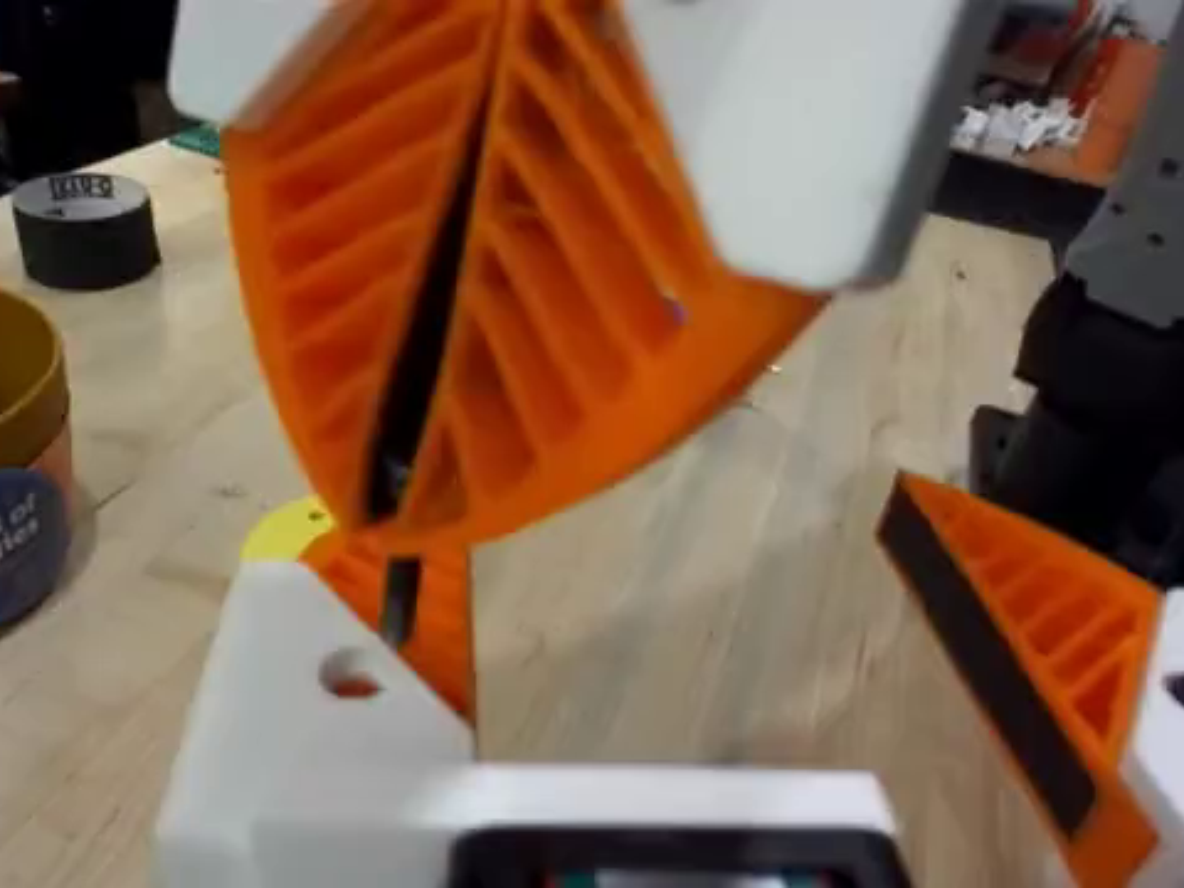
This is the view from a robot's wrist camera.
distance from camera to the black tape roll (centimeters) = 57
the black tape roll breadth (centimeters) = 9
